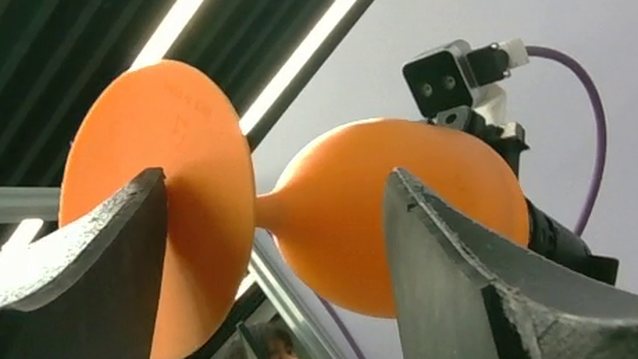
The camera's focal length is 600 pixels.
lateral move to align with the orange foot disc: left 3.0 cm
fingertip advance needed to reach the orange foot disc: 1.5 cm
